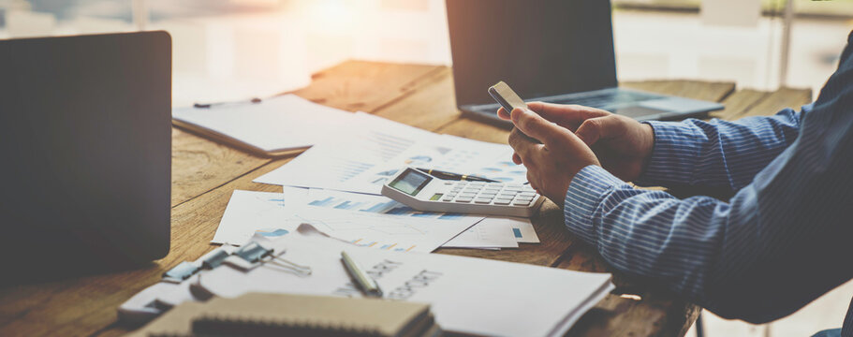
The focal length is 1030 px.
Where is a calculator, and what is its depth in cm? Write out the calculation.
Position in the image: (461, 196)
Edge pixels: (382, 186), (541, 203)
Apparent size = √((541 - 382)² + (203 - 186)²) = 160 px
True size ≈ 17.1 cm
Depth = focal length · true size / apparent size = 1030 · 17.1 / 160 = 110.1 cm
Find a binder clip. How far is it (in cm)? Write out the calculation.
Position in the image: (264, 258)
Edge pixels: (226, 258), (310, 270)
Apparent size = √((310 - 226)² + (270 - 258)²) = 85 px
True size ≈ 7.7 cm
Depth = focal length · true size / apparent size = 1030 · 7.7 / 85 = 93.3 cm
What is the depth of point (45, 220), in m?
0.925
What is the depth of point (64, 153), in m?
0.926
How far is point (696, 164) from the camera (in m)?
1.185
